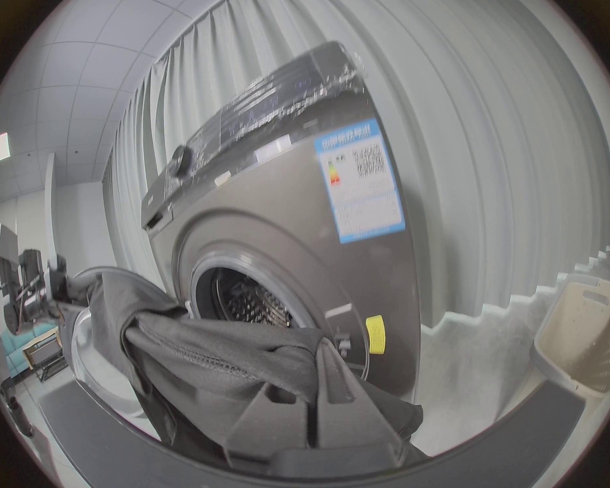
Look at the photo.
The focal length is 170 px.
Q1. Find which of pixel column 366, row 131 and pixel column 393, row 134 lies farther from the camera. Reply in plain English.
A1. Of pixel column 366, row 131 and pixel column 393, row 134, the one sitting further away is pixel column 393, row 134.

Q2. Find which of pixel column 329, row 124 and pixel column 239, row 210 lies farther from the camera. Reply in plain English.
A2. Of pixel column 329, row 124 and pixel column 239, row 210, the one sitting further away is pixel column 239, row 210.

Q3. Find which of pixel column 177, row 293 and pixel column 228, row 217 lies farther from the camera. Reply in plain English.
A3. Of pixel column 177, row 293 and pixel column 228, row 217, the one sitting further away is pixel column 177, row 293.

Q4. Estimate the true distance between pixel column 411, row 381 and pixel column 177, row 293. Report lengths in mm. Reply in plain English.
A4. As the crow flies, pixel column 411, row 381 to pixel column 177, row 293 is 525mm.

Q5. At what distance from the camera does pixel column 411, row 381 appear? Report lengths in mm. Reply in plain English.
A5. In camera coordinates, pixel column 411, row 381 has a depth of 175mm.

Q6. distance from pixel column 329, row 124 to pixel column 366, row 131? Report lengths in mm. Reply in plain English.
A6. Measured point to point, pixel column 329, row 124 and pixel column 366, row 131 are 38mm apart.

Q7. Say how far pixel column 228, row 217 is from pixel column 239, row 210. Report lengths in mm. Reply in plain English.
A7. The direct distance between pixel column 228, row 217 and pixel column 239, row 210 works out to 29mm.

